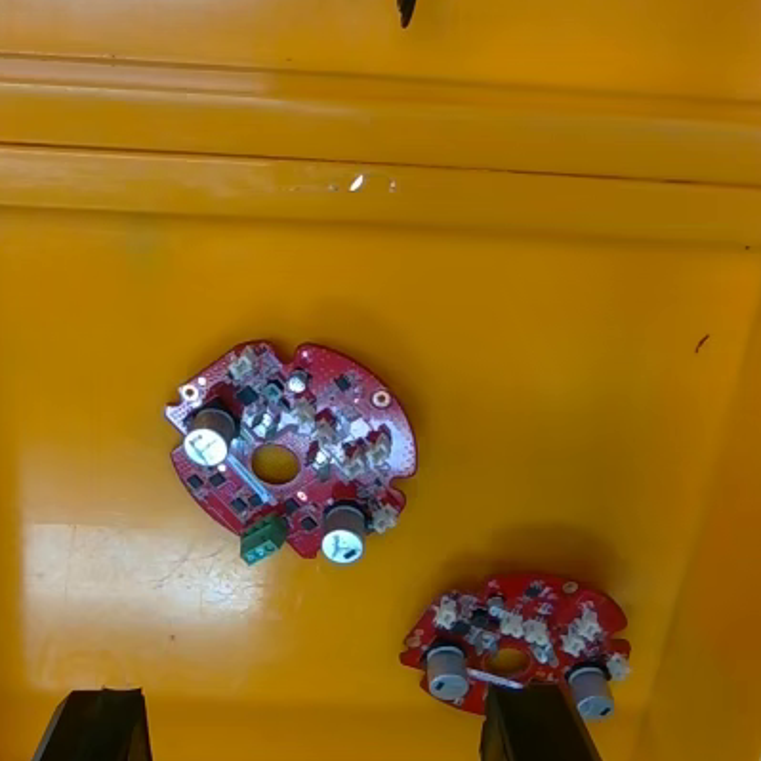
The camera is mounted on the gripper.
What's the real length of the silver cylinder at column 445, row 674, longest dimension? Measure in cm. -> 2.2 centimeters.
Give your best guess for how wide the silver cylinder at column 445, row 674 is. Measure in cm. -> 1.5 centimeters.
How far from the camera would you say the round red circuit board at column 554, row 628 is? Measure in cm. -> 30.5 centimeters.
what depth is the silver cylinder at column 445, row 674 at
Measure in cm. -> 30.1 centimeters.
How far does the silver cylinder at column 445, row 674 sit from the round red circuit board at column 554, row 628? Measure in cm. -> 4.8 centimeters.
